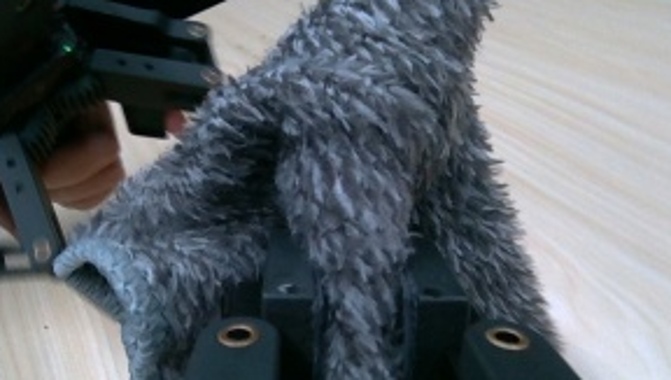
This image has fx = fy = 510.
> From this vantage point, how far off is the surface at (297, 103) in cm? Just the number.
8.2
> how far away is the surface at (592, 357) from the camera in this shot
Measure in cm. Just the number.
20.8
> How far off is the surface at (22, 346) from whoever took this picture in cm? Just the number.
25.1
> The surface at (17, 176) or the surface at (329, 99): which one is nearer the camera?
surface at (329, 99)
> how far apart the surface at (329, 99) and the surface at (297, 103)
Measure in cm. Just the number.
0.5
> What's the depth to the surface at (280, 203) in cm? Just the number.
8.9
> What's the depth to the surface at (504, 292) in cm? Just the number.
9.9
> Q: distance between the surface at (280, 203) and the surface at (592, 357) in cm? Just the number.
17.6
